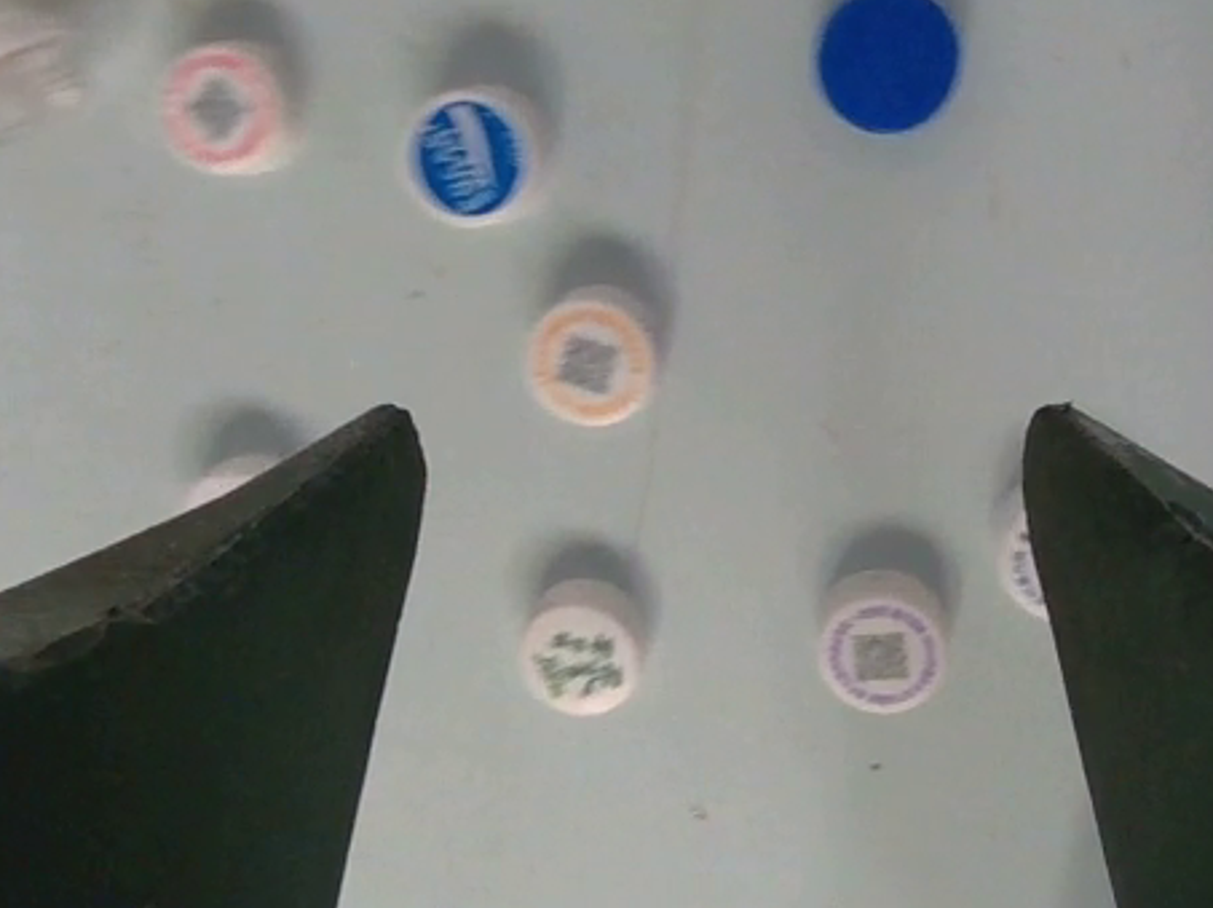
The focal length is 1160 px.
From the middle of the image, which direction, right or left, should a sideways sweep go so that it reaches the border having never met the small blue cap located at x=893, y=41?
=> left
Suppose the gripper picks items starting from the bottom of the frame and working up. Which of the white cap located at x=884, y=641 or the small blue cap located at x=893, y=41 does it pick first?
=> the white cap
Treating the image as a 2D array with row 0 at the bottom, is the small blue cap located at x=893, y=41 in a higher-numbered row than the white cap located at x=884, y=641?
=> yes
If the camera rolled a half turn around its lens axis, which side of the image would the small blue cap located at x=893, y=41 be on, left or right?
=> left
